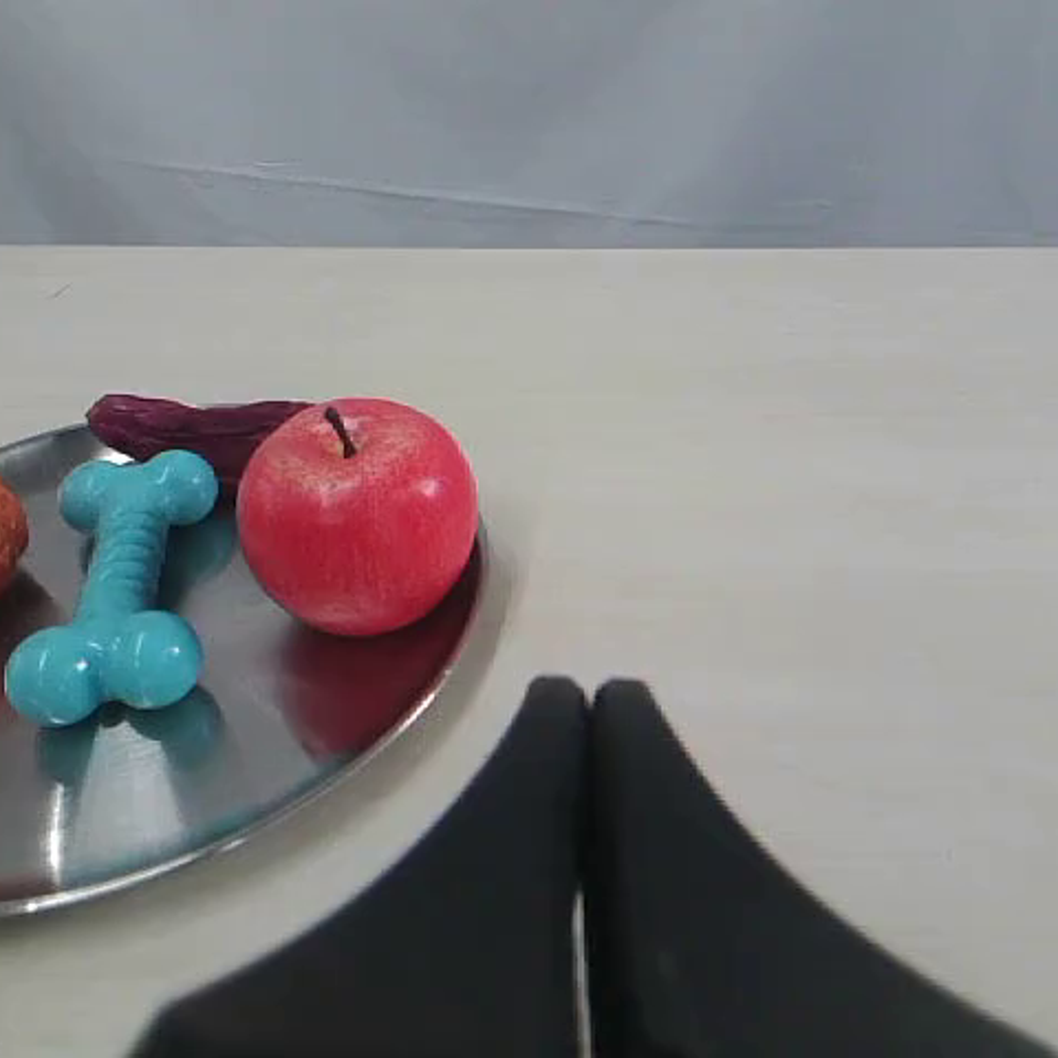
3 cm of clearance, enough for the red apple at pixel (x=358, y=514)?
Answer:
No.
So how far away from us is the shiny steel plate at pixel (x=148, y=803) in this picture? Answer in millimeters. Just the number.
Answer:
331
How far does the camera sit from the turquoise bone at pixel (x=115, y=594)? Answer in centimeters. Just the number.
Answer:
38
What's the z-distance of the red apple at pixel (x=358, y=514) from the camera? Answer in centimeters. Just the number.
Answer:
35
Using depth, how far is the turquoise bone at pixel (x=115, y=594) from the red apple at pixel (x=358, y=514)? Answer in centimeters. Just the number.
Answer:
10
